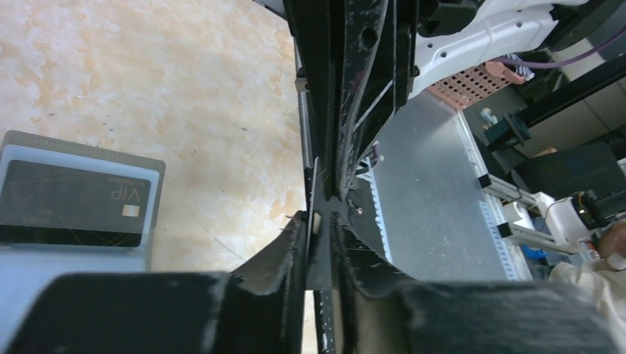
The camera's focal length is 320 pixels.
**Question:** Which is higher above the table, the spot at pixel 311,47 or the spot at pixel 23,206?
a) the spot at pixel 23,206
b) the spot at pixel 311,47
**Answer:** b)

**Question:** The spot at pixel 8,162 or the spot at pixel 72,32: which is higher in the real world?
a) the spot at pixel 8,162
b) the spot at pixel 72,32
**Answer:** a)

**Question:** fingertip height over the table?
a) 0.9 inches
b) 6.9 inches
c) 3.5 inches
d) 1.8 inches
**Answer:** b)

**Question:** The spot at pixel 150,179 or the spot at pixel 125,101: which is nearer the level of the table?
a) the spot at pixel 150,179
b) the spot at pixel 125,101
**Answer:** b)

